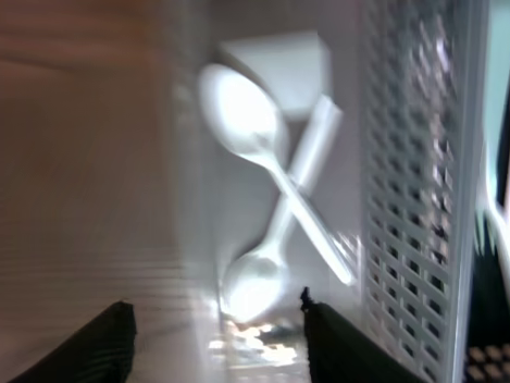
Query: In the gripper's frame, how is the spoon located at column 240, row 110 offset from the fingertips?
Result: Right 1.6 cm, up 2.2 cm, forward 15.7 cm.
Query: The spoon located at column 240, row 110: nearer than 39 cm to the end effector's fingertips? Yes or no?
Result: Yes.
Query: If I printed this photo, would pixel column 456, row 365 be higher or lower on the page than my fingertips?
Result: Lower.
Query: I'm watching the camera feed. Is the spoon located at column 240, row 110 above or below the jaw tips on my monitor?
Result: Above.
